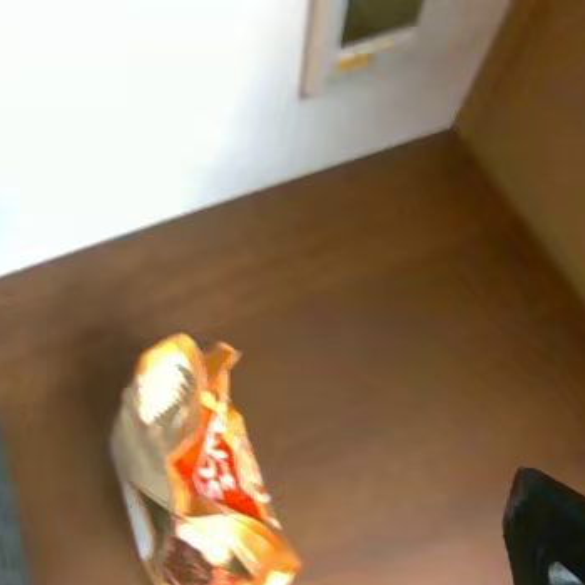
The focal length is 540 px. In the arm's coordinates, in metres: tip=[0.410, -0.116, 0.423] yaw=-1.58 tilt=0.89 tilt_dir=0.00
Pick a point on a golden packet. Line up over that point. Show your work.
Golden packet: pixel (218, 554)
Going straight down, the gripper lands at: (234, 546)
Error right in the image ≈ -0.010 m
Error up in the image ≈ -0.004 m
Image right, in the arm's axes = (cos(yaw), sin(yaw)) = (cos(-1.58), sin(-1.58)) = (-0.009, -1.000)
Image up, in the arm's axes = (-sin(yaw), cos(yaw)) = (1.000, -0.009)
Move = error right × image right + error up × image up = -0.010 × (-0.009, -1.000) + (-0.004) × (1.000, -0.009) = (-0.004, 0.010) m
Goal = tip + move = (0.410, -0.116) + (-0.004, 0.010) = (0.406, -0.106) m
Length of the move = √((-0.004)² + 0.010²) = 0.011 m
Already lined up (within 0.02 m)? 0.011 < 0.02, so yes
